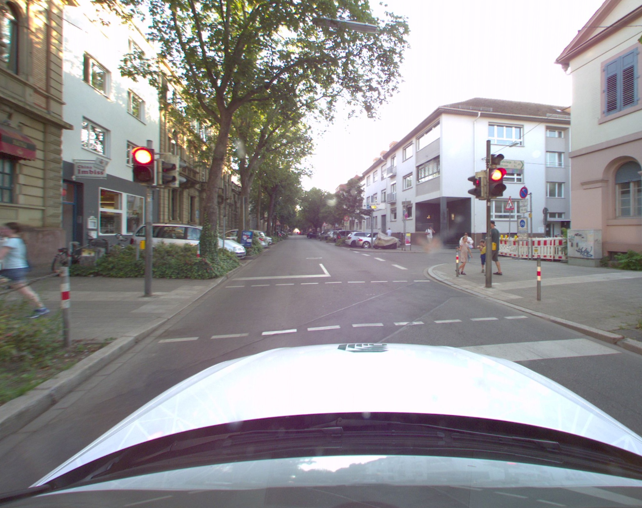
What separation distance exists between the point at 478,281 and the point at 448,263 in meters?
4.70

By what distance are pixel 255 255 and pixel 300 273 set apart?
7.22 m

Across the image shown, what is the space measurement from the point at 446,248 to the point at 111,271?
2031 centimetres

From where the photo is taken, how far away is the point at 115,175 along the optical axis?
52.9 ft

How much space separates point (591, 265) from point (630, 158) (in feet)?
13.0

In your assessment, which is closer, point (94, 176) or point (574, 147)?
point (574, 147)

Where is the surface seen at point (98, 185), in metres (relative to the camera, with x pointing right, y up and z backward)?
(-9.94, 3.15, -14.86)

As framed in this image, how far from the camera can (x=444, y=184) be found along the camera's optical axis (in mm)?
21981

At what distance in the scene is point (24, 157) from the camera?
1033 centimetres

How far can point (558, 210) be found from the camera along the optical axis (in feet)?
75.7

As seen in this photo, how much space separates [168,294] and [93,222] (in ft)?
32.3

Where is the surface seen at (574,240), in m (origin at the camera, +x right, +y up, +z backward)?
(10.06, 0.50, -10.70)

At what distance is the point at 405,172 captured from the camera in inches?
1171

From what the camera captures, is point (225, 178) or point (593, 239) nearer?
point (593, 239)

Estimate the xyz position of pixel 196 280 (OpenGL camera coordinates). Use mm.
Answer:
(-3546, -719, -9446)

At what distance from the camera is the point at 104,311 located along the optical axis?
6049mm

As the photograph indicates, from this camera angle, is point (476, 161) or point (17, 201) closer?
point (17, 201)

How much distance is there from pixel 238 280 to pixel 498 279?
8.00m

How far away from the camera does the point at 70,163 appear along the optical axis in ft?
43.0

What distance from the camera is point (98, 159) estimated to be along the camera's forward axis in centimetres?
1323

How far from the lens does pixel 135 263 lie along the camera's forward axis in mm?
9569

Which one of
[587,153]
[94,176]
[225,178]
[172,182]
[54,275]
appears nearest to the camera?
[54,275]

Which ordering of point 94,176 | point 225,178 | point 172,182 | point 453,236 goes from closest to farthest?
1. point 172,182
2. point 94,176
3. point 453,236
4. point 225,178
